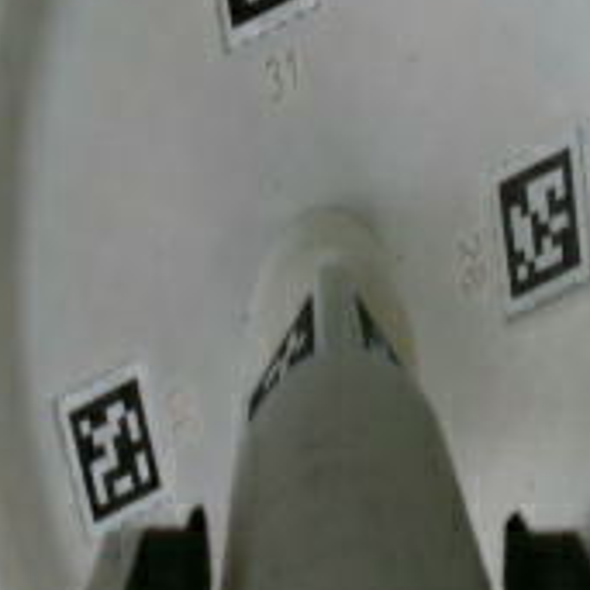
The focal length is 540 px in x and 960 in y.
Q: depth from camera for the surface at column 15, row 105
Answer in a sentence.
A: In camera coordinates, the surface at column 15, row 105 has a depth of 14.4 cm.
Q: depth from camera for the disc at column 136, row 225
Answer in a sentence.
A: In camera coordinates, the disc at column 136, row 225 has a depth of 15.2 cm.
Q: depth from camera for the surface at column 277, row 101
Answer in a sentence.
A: In camera coordinates, the surface at column 277, row 101 has a depth of 14.7 cm.
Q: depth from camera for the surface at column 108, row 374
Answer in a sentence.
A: In camera coordinates, the surface at column 108, row 374 has a depth of 15.8 cm.
